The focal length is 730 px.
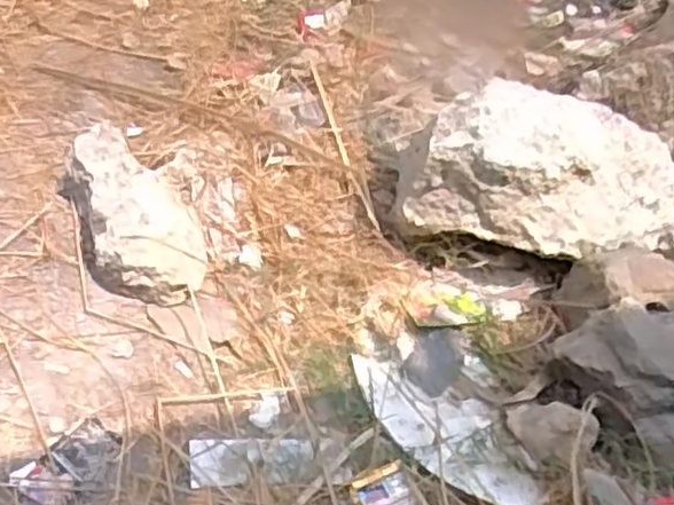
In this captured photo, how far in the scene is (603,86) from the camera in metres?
1.321

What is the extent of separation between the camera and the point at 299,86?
4.412 feet

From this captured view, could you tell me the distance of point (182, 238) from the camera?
3.326 feet

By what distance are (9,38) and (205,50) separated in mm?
377

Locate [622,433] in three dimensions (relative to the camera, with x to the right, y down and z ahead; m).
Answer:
(0.309, 0.210, 0.938)

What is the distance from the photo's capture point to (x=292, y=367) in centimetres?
99.9

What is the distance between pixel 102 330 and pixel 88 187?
213 mm

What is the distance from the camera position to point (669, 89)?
51.53 inches

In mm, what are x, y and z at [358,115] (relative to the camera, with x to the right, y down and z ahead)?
(23, -238, 1340)

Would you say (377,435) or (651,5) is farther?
(651,5)

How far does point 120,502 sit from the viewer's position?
814 millimetres

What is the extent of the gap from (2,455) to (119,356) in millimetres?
205

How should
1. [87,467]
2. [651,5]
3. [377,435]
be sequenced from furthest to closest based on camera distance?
[651,5] → [377,435] → [87,467]

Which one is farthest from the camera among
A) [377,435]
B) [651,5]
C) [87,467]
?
[651,5]

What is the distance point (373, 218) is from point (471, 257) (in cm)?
15.4

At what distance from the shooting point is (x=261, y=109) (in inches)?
51.13

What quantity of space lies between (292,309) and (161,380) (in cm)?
22.1

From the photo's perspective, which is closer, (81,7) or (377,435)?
(377,435)

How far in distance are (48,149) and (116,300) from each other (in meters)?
0.322

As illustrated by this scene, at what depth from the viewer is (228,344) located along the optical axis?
3.254 ft

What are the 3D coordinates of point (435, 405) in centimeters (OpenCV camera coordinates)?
(11.4, 19.8, 98.8)

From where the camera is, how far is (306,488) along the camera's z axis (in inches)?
33.85

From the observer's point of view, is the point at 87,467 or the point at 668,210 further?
the point at 668,210
